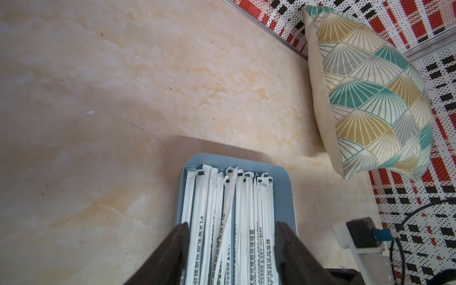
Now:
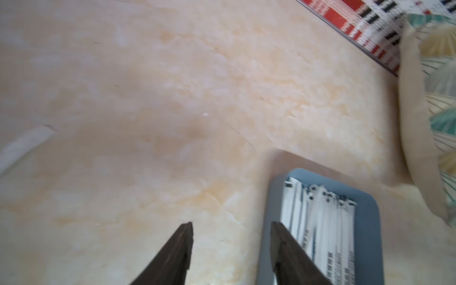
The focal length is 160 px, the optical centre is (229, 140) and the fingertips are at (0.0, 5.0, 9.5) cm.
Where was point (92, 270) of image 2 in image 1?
out of view
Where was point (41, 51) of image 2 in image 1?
out of view
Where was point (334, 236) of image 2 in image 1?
[254, 213]
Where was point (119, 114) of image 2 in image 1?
out of view
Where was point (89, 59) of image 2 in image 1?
out of view
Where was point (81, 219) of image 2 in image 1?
out of view
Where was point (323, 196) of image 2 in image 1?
[239, 177]
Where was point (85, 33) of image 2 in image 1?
out of view
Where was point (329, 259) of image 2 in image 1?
[251, 236]
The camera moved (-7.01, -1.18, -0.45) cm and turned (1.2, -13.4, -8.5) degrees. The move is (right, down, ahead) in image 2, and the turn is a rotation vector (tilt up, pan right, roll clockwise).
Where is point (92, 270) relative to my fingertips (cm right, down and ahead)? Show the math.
In image 1: out of view, so can't triangulate
Depth by eye ≈ 13.9 cm
Right of the camera ≈ -11.9 cm
Down from the camera ≈ 10.6 cm
From the fingertips = (right, down, depth) − fingertips = (-11.9, 10.6, 13.9) − (0.0, 5.0, 9.5) = (-11.9, 5.6, 4.4) cm
Between the fingers? no
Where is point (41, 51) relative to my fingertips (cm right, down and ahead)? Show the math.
In image 1: out of view, so can't triangulate
Depth by eye ≈ 15.7 cm
Right of the camera ≈ -18.5 cm
Down from the camera ≈ -8.3 cm
From the fingertips = (right, down, depth) − fingertips = (-18.5, -8.3, 15.7) − (0.0, 5.0, 9.5) = (-18.5, -13.3, 6.2) cm
Between the fingers? no
